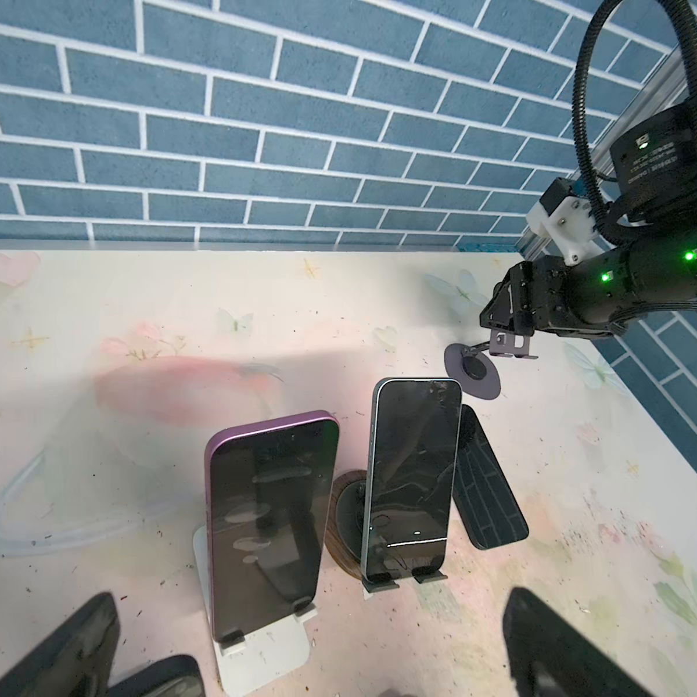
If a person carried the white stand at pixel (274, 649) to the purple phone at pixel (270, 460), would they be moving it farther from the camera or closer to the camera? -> closer
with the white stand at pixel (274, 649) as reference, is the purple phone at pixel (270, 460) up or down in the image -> up
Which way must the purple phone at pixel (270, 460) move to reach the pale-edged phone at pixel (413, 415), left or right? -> right
